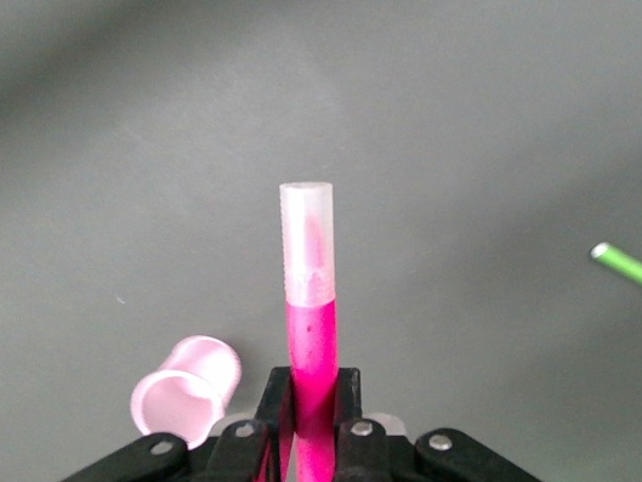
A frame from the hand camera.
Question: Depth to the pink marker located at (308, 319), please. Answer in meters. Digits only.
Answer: 0.142

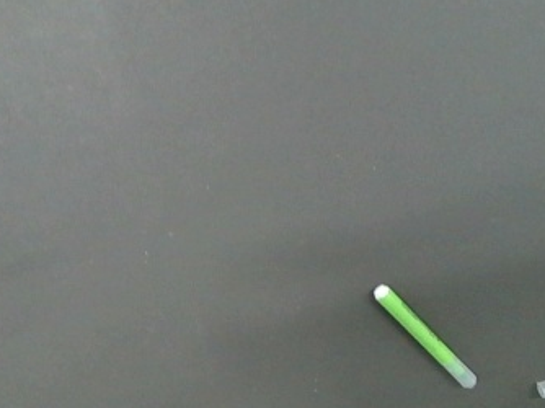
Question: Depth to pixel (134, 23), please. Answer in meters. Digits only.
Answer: 0.524

